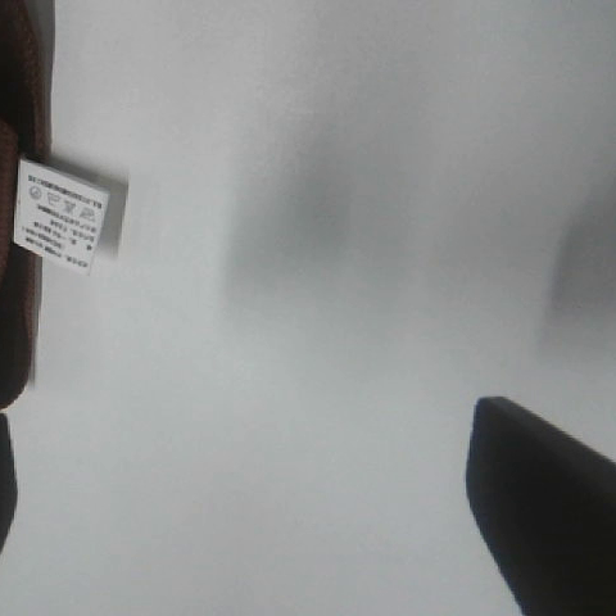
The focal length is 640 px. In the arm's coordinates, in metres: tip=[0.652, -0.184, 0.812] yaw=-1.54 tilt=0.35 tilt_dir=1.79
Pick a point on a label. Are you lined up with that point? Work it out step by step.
Label: pixel (68, 214)
Going straight down, the gripper lands at: (301, 324)
Gap right in the picture ≈ -0.061 m
Gap up in the picture ≈ 0.025 m
Picture right, in the arm's axes = (cos(yaw), sin(yaw)) = (cos(-1.54), sin(-1.54)) = (0.031, -1.000)
Picture up, in the arm's axes = (-sin(yaw), cos(yaw)) = (1.000, 0.031)
Move = gap right · picture right + gap up · picture up = -0.061 · (0.031, -1.000) + 0.025 · (1.000, 0.031) = (0.023, 0.062) m
Target = tip + move = (0.652, -0.184) + (0.023, 0.062) = (0.675, -0.122) m
Distance to move = √(0.023² + 0.062²) = 0.066 m
Lined up (within 0.02 m)? 0.066 ≥ 0.02, so no
